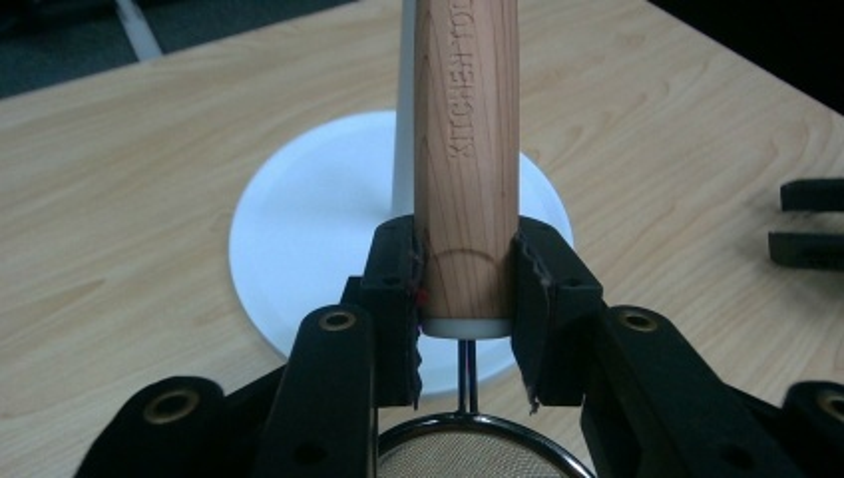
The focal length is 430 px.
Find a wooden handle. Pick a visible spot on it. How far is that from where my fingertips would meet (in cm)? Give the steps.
Where the fingertips would meet: at (460, 246), depth ≈ 11.2 cm
Wooden handle: at (466, 30), depth ≈ 9.6 cm
Forward = object depth - fingertip depth = 9.6 - 11.2 = -1.6 cm
Right of the fingertips ≈ 0.0 cm
Down from the fingertips ≈ -4.8 cm
Straight-line distance = sqrt(forward^2 + right^2 + down^2) = sqrt((-1.6)^2 + 0.0^2 + (-4.8)^2) = 5.1 cm
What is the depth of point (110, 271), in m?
0.247
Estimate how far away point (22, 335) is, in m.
0.223
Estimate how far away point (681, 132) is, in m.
0.358
